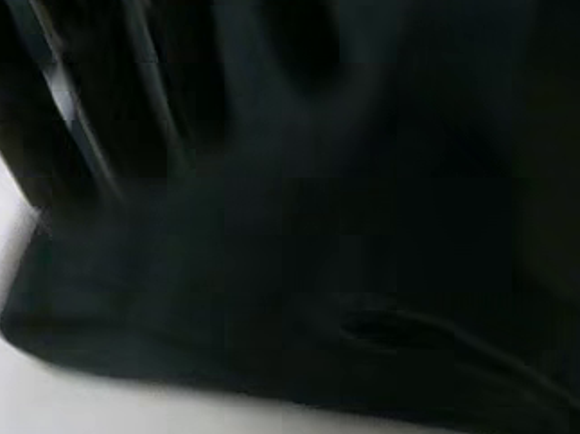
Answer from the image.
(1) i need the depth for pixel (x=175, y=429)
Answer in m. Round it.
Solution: About 0.21 m from the camera.
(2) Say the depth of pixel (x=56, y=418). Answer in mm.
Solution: 231 mm or so.
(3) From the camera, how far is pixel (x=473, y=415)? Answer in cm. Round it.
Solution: 18 cm from the camera.
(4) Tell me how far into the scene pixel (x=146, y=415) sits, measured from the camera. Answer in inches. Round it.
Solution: 8 in.
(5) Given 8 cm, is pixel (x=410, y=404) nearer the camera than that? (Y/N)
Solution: N.
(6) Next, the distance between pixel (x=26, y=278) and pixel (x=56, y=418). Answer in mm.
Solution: 64 mm
